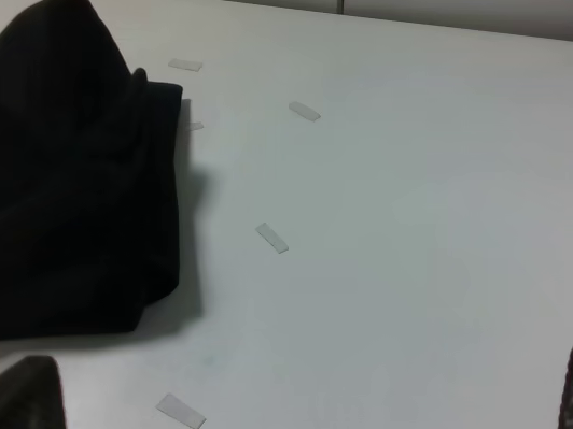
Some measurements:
how much deeper in the frame is the surface at (x=488, y=154) than the surface at (x=195, y=361)
Answer in a sentence.
My estimate is 121 millimetres.
Which of the surface at (x=251, y=196) and the surface at (x=78, y=353) is the camera farther from? Answer in a sentence.
The surface at (x=251, y=196) is the more distant one.
Is the surface at (x=556, y=132) farther from the camera than the surface at (x=431, y=338), or is it the other way around? Answer in a sentence.
The surface at (x=556, y=132) is further away.
Report the depth value at the surface at (x=526, y=119). Answer in a sentence.
It's 533 millimetres away.
